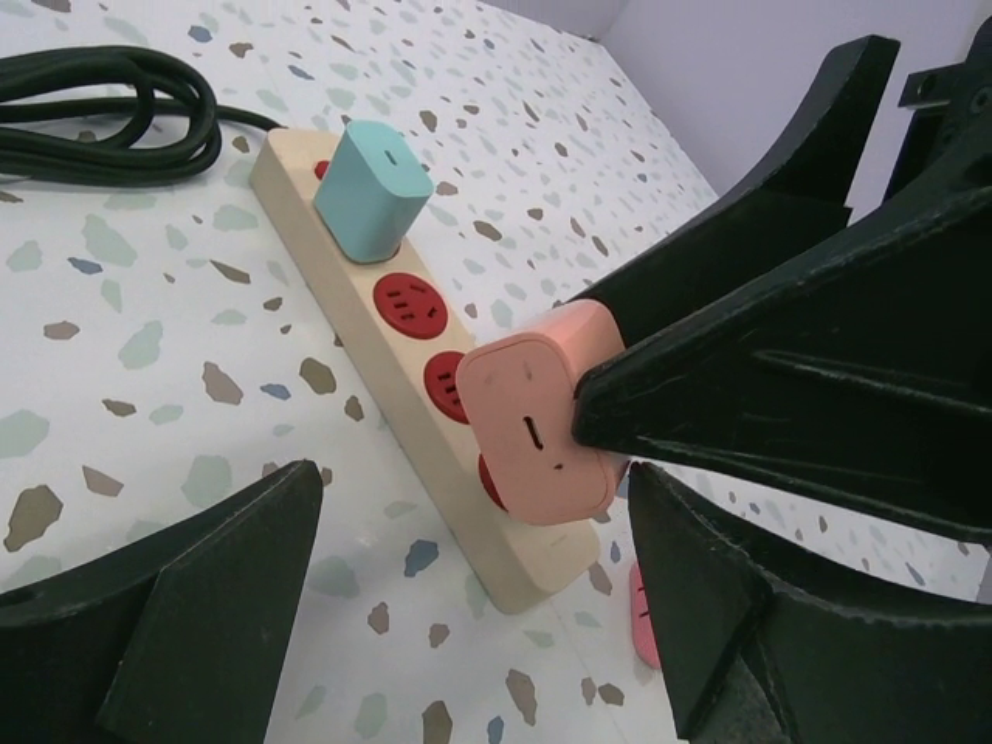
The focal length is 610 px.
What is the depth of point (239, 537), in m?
0.10
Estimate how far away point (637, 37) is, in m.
0.76
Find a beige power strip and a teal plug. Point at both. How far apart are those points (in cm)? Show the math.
Beige power strip: at (524, 564), depth ≈ 23.5 cm
Teal plug: at (374, 189), depth ≈ 24.2 cm
Offset across the image ≈ 16.0 cm
Depth offset = 24.2 - 23.5 = 0.7 cm
Straight-line distance = √(offset across the image² + depth offset²) = √(16.0² + 0.7²) = 16.0 cm
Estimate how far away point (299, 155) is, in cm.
28.8
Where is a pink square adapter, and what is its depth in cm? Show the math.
Position in the image: (518, 380)
Edges: (525, 327), (596, 514)
Apparent span = √((596 - 525)² + (514 - 327)²) = 200 px
True span ≈ 4.3 cm
Distance = focal length × true span / apparent span = 610 × 4.3 / 200 = 13.1 cm
